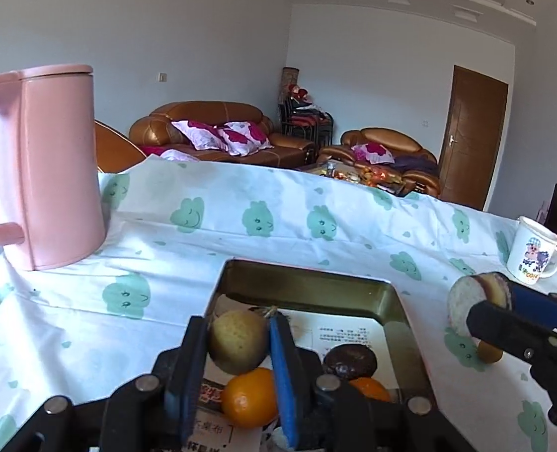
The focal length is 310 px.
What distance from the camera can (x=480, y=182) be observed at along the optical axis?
371.8 cm

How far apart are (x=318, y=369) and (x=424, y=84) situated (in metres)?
4.693

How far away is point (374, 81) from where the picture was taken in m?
3.998

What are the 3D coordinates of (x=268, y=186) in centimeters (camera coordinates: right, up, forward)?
(-1.5, 5.9, 45.6)

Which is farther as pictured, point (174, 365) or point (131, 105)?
point (131, 105)

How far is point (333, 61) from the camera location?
4.173 meters

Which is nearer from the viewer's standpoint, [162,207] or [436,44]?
[162,207]

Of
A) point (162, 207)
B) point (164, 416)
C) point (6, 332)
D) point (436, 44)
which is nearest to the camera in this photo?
point (164, 416)

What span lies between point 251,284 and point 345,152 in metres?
3.570

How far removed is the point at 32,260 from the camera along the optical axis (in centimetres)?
24.1

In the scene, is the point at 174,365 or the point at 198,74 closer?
the point at 174,365

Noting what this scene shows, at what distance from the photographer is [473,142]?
11.875 ft

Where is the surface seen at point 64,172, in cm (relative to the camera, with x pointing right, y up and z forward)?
(-21.5, 6.0, 25.1)

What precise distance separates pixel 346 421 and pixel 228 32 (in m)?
3.969

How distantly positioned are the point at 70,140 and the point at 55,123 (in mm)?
28

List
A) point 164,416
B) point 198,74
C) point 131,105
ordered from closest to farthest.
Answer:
point 164,416
point 131,105
point 198,74

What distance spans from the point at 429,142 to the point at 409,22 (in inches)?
73.40

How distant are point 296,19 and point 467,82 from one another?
281.8cm

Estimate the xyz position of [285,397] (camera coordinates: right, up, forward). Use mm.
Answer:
(3, -48, 76)

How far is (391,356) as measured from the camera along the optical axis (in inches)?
8.80

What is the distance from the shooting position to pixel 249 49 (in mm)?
3595

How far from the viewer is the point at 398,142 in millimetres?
3749

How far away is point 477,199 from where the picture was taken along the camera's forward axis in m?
3.799
